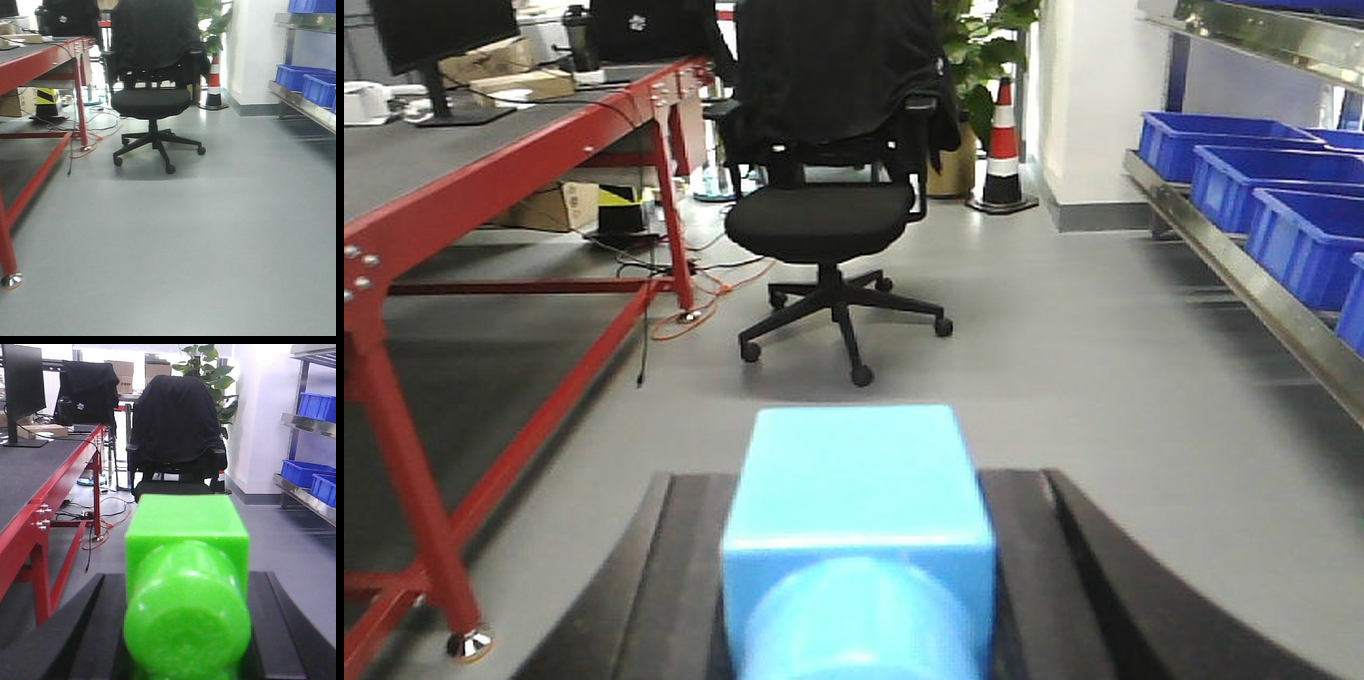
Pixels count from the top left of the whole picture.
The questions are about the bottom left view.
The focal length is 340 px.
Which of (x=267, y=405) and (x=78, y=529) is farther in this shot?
(x=267, y=405)

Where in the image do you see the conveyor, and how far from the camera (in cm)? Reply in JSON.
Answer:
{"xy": [6, 484], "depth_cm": 112.3}

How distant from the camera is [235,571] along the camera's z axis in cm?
8.7

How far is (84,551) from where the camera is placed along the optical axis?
7.639ft

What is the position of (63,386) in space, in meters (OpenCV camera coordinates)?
(-0.744, -0.896, 2.455)

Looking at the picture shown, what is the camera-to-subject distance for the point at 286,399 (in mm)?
2936

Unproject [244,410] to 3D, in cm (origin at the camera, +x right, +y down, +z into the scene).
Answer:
(72.7, -96.8, 322.4)

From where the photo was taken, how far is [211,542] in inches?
3.54

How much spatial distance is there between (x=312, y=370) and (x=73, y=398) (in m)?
2.025

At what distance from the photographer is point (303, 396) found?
2.606 meters

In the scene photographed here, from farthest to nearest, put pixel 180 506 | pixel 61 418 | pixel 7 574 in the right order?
pixel 61 418 > pixel 7 574 > pixel 180 506

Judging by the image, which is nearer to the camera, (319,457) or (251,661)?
(251,661)

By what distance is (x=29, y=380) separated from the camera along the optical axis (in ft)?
5.574

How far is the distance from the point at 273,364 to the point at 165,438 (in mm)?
1572

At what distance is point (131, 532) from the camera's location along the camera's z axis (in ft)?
0.300

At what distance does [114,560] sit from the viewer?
224.2 cm

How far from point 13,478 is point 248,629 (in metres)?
1.236

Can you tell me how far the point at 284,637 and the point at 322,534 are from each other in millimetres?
2917
